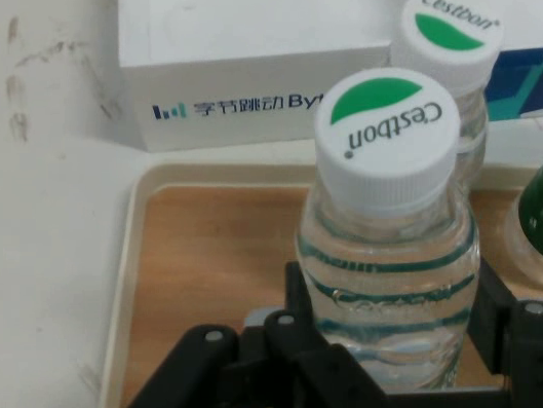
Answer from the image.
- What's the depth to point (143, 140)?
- 376 millimeters
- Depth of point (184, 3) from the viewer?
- 441 millimeters
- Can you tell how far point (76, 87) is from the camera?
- 411 millimeters
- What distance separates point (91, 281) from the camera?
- 346 millimeters
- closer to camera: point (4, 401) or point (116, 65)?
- point (4, 401)
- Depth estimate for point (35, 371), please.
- 322 millimeters
